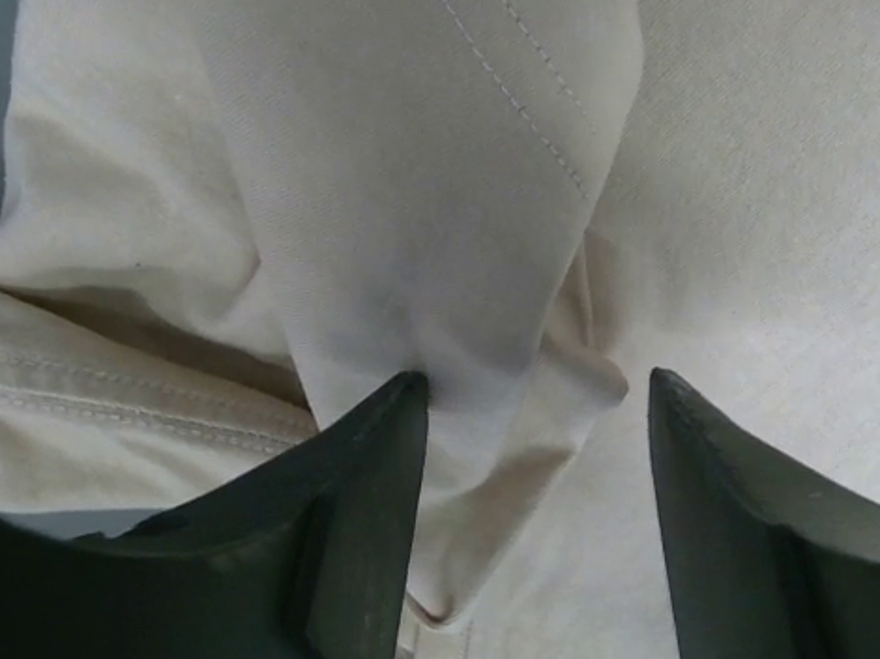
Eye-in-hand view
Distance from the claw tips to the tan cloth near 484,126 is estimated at 5.9 cm.
